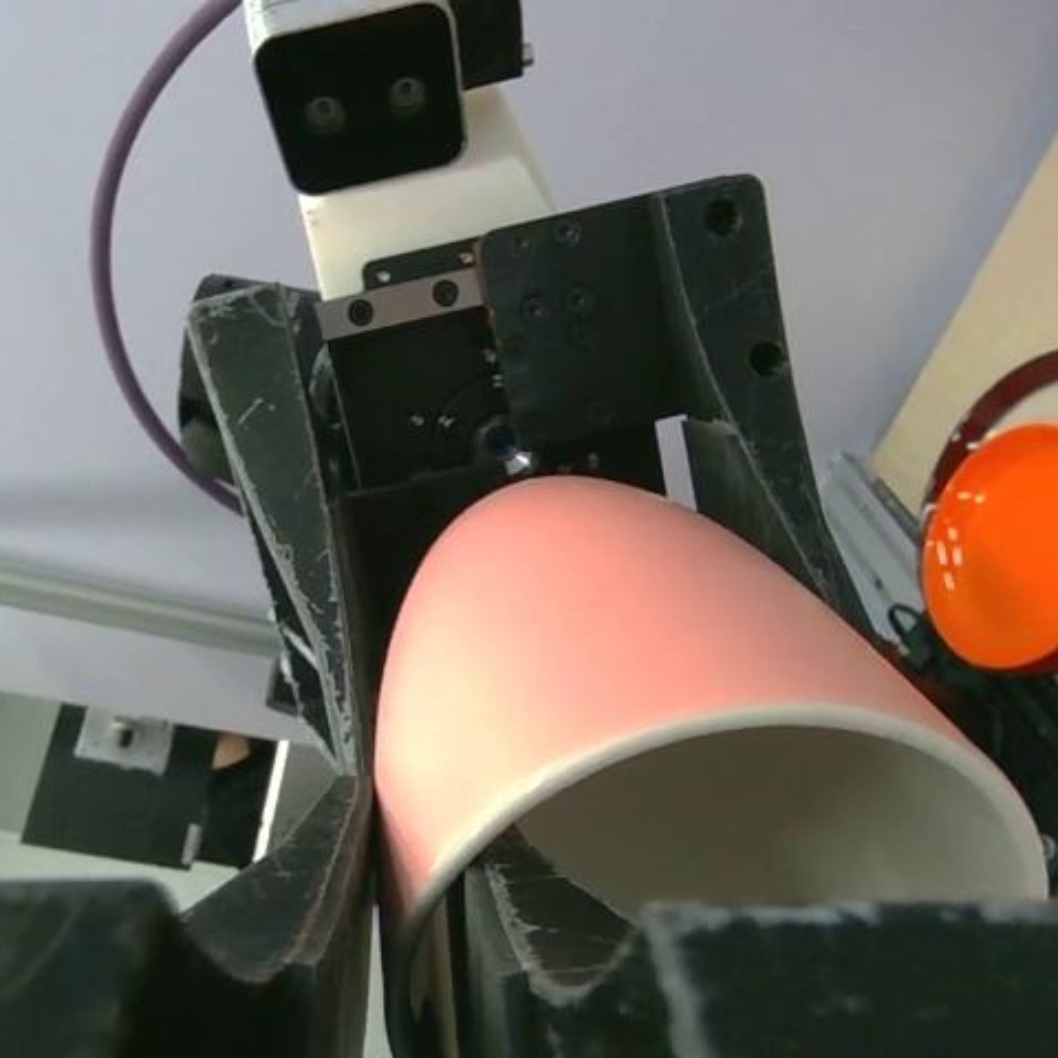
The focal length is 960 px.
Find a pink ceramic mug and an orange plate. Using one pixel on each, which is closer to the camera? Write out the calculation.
Pink ceramic mug: at (644, 710), depth ≈ 10.6 cm
Orange plate: at (1021, 545), depth ≈ 58.4 cm
Comparison: 10.6 < 58.4
Answer: pink ceramic mug
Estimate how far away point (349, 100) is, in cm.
20.6
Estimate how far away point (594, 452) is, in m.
0.227
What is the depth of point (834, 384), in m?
0.781
